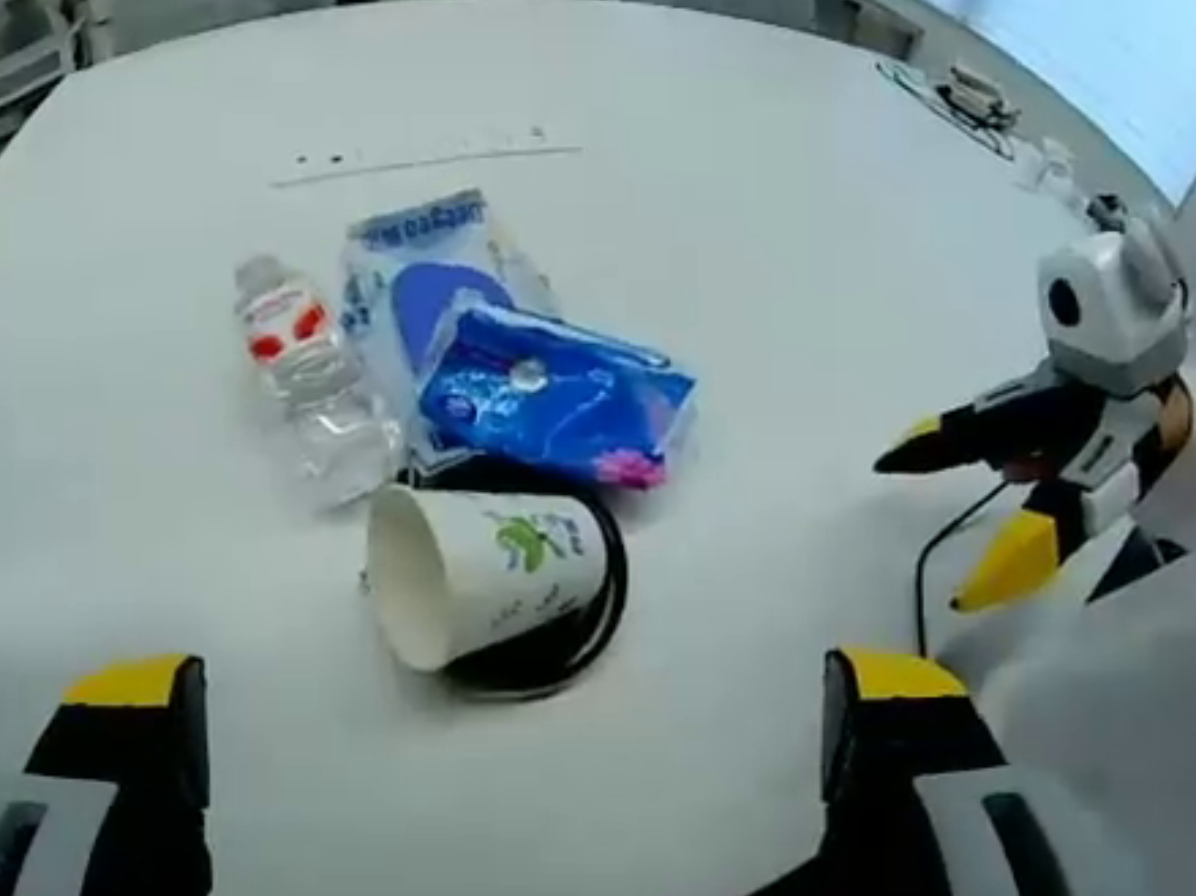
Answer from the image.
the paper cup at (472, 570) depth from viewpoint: 0.19 meters
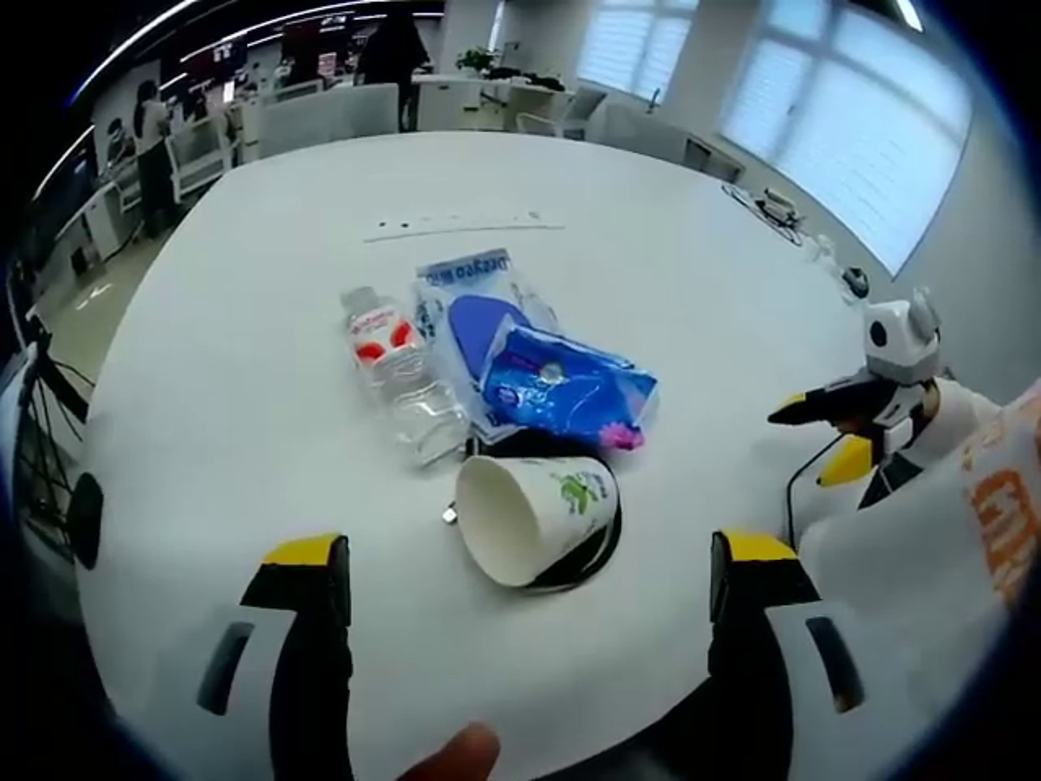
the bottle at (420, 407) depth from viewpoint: 0.22 meters
